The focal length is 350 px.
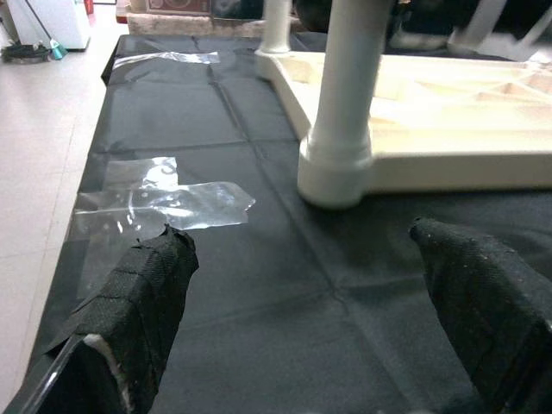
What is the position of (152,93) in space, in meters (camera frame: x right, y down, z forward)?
(-0.159, -0.145, 0.452)

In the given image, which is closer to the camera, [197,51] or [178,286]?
[178,286]

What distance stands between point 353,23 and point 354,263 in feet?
0.47

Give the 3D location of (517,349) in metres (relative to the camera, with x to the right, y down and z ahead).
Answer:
(0.044, 0.026, 0.063)

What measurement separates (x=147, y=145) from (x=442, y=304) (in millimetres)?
308

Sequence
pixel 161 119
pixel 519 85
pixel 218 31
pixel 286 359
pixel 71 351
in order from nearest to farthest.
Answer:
pixel 71 351, pixel 286 359, pixel 161 119, pixel 519 85, pixel 218 31

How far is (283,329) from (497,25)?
0.615ft

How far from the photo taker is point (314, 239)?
0.24 meters

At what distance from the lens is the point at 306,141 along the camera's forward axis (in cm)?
26.8

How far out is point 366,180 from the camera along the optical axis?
0.26 meters

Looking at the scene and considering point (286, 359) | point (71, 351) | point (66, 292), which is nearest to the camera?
point (71, 351)

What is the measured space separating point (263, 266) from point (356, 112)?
0.12m

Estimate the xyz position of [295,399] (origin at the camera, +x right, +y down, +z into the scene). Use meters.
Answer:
(0.009, 0.083, 0.149)

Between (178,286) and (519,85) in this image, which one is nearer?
(178,286)

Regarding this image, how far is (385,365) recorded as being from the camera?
6.48 inches

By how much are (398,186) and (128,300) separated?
0.827ft

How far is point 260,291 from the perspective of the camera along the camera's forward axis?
19.7 centimetres

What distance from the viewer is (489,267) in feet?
0.23

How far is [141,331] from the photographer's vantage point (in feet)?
0.23

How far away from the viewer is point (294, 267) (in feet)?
0.70

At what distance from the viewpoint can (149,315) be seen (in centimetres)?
7.2

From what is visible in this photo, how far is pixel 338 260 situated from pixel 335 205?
53mm
